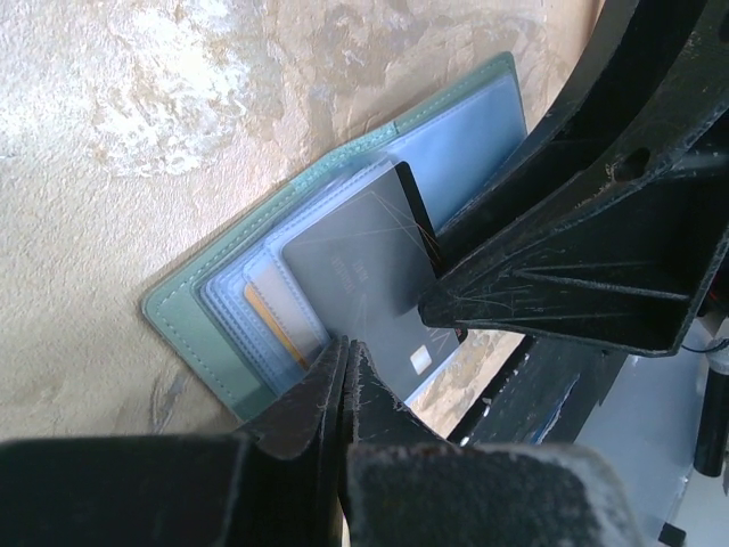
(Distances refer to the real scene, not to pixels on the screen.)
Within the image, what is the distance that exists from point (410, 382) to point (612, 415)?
303 mm

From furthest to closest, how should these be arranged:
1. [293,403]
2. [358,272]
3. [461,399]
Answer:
[461,399] → [358,272] → [293,403]

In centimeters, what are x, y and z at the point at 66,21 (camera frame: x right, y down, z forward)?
(-6.8, -5.7, 9.8)

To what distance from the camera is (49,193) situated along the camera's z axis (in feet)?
0.330

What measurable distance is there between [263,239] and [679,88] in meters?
0.113

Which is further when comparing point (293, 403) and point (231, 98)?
point (231, 98)

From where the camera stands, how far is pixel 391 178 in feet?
0.485

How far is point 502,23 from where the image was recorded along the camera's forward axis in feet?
0.691

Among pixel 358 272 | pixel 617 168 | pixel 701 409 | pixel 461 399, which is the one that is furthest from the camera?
pixel 701 409

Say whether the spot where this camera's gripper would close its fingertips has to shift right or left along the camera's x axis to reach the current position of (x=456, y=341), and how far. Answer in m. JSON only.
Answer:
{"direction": "right", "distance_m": 0.044}

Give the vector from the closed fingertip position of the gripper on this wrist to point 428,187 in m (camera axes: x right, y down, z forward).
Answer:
(0.029, -0.057, 0.014)

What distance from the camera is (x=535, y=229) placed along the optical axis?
0.420ft

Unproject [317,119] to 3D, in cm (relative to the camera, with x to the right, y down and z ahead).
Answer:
(-1.8, -5.2, 14.7)

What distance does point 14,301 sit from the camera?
0.099 m

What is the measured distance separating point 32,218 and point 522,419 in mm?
267

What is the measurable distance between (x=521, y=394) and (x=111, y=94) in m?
0.254

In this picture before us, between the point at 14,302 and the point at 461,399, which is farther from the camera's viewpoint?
the point at 461,399

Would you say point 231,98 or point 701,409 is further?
point 701,409

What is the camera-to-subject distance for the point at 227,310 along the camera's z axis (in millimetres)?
127

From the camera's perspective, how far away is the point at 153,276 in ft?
0.390

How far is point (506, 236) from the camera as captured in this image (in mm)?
136

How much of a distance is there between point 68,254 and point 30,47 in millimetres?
45

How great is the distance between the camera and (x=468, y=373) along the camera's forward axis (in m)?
0.234

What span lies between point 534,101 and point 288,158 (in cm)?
16.3

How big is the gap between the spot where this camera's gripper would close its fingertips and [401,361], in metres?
0.029

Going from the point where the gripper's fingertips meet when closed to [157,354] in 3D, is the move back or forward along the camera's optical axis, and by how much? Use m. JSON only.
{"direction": "back", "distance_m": 0.026}

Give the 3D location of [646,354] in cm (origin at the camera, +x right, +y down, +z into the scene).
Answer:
(8.6, 2.4, 13.8)
